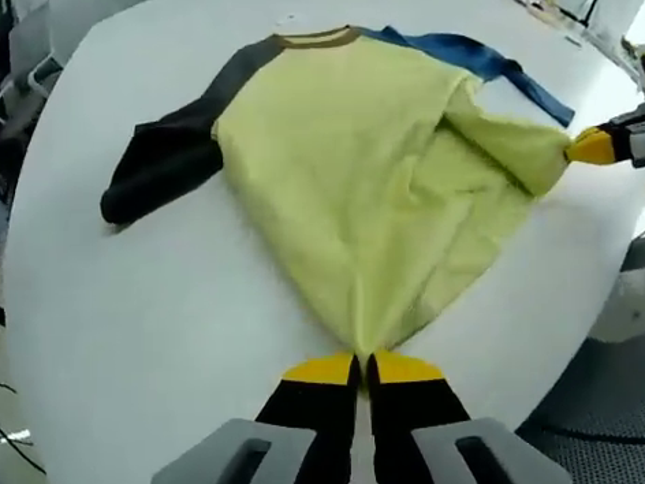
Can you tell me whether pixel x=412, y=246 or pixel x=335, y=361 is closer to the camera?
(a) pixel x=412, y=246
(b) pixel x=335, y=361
b
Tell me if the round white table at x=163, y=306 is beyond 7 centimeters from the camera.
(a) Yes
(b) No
a
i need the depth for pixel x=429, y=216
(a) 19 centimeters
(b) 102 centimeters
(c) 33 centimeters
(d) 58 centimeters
a
